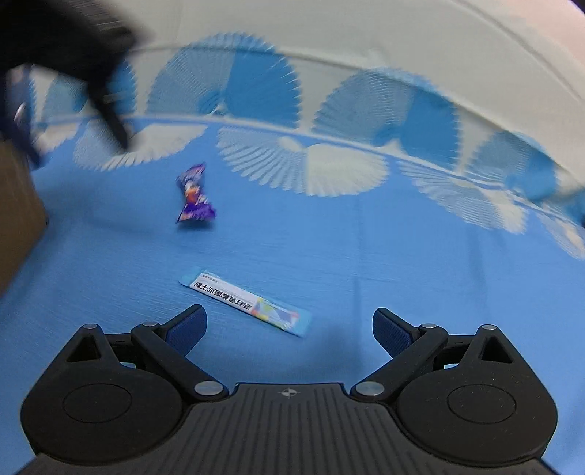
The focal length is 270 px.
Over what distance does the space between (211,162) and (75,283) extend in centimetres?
23.1

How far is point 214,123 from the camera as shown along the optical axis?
42.1 centimetres

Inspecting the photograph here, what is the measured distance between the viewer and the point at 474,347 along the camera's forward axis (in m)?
0.069

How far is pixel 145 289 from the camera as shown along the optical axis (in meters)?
0.196

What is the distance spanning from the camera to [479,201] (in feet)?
1.207

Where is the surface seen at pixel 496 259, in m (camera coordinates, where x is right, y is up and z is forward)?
(0.259, -0.019, 0.272)

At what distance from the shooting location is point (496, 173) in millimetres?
418

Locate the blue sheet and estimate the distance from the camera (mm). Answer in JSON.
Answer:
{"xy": [366, 255], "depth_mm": 254}

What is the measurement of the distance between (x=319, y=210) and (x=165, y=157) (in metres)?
0.234

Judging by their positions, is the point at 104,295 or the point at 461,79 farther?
the point at 461,79

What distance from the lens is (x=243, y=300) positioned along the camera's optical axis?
8.00 inches

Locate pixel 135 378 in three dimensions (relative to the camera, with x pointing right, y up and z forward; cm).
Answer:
(-3.9, -3.4, 5.4)

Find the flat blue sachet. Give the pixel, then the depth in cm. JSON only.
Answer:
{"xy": [244, 301], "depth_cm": 20.2}

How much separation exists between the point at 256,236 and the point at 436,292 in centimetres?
17.9

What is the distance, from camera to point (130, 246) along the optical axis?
8.85 inches

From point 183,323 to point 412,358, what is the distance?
89 mm

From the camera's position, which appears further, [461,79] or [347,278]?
[461,79]

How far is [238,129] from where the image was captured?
417mm

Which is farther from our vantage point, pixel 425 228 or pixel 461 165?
pixel 461 165
